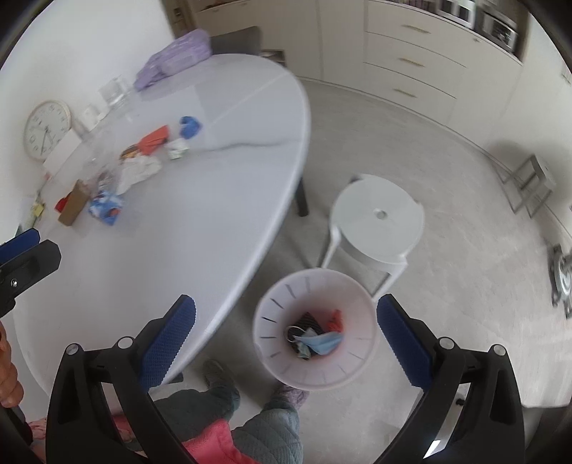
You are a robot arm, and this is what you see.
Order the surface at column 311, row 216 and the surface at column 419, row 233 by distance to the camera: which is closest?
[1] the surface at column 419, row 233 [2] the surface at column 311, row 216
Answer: 1
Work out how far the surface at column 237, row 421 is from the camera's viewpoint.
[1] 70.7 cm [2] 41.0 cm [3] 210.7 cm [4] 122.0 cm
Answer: 1
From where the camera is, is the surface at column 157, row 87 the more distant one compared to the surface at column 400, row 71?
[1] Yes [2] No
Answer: 2
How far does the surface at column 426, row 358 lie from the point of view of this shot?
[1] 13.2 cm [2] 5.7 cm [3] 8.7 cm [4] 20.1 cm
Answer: 2
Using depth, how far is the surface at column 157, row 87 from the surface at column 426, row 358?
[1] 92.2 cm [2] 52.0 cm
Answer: 1
